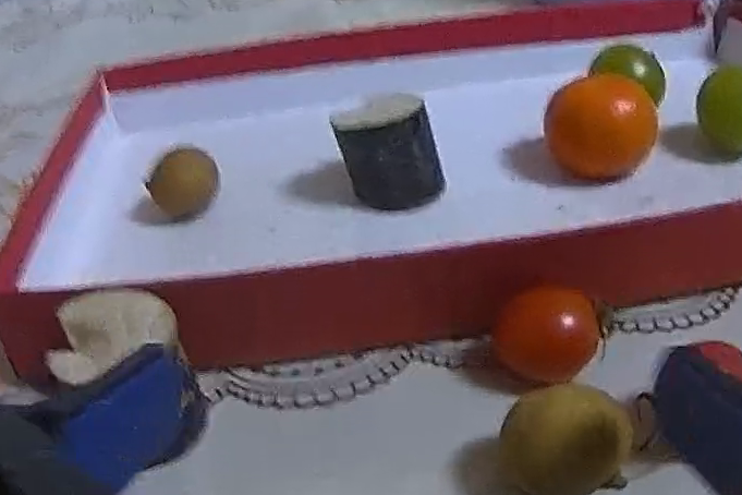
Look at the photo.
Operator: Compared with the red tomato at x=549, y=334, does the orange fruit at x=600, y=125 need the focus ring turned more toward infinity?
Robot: Yes
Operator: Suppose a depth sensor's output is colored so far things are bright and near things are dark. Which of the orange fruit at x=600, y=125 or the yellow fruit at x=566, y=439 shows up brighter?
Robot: The orange fruit
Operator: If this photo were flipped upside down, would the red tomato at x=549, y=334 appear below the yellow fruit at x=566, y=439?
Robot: Yes
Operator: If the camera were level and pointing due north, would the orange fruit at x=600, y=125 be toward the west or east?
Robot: East
